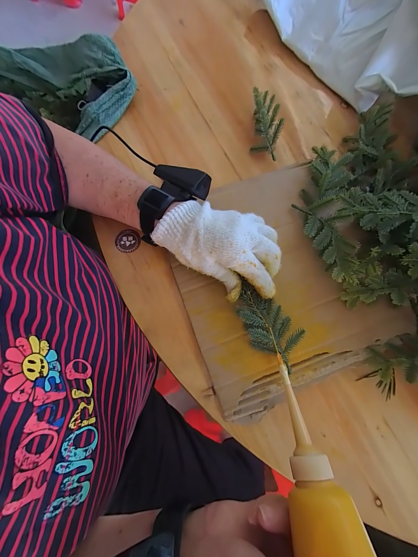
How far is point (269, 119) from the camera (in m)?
0.297
